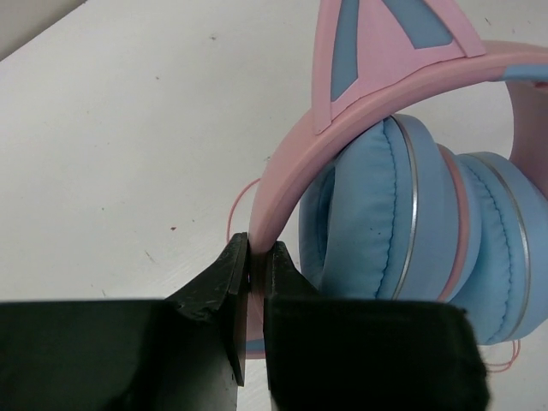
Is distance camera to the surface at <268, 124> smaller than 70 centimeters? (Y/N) Y
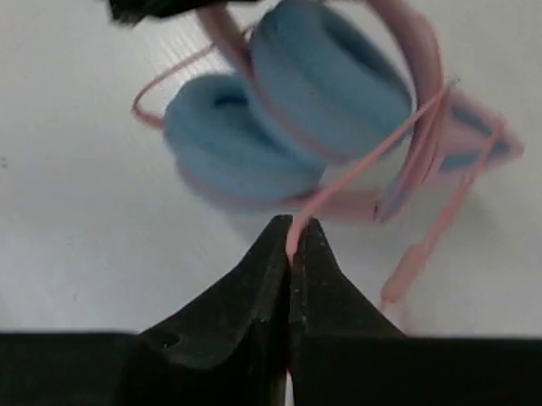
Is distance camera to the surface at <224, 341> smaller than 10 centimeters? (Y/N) Y
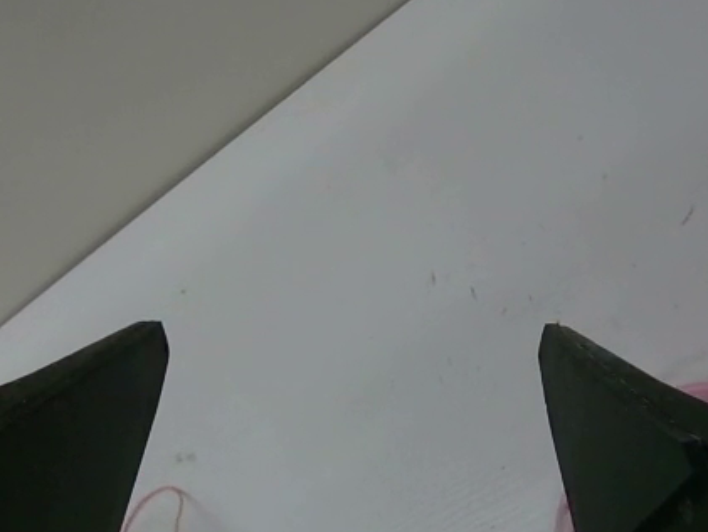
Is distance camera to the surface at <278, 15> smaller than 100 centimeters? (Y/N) Y
